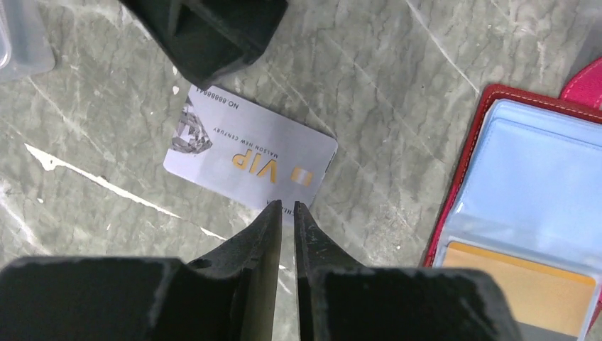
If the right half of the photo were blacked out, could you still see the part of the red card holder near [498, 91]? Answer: No.
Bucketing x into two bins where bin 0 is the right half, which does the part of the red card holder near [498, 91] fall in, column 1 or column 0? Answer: Column 0.
